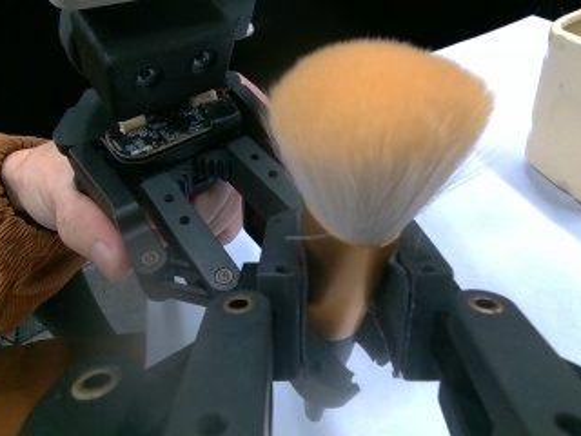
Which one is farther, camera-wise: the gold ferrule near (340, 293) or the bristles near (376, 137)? The gold ferrule is more distant.
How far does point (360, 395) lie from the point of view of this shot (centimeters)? Looks like 22.1 cm.
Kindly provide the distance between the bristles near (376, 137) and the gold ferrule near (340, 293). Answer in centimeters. About 4.1 cm.
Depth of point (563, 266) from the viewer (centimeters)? Point (563, 266) sits about 24.2 cm away.
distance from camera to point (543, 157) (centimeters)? About 28.1 cm from the camera.
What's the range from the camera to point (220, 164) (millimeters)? Roughly 156 mm.
